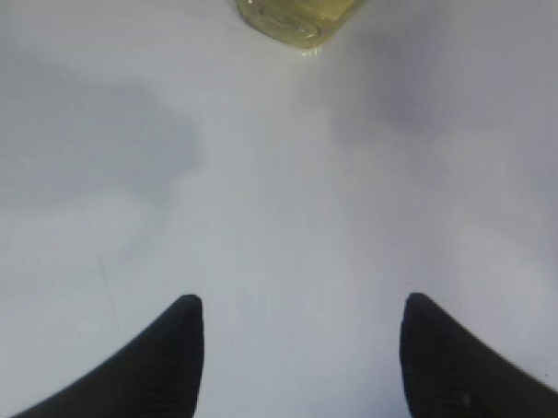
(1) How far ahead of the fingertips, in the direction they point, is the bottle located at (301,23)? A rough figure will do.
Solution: Estimated 17 cm.
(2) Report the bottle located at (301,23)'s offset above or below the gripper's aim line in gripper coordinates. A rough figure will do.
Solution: It's 8 cm up in the gripper's frame.
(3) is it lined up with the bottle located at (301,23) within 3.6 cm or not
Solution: No
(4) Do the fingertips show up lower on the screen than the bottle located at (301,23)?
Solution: Yes.
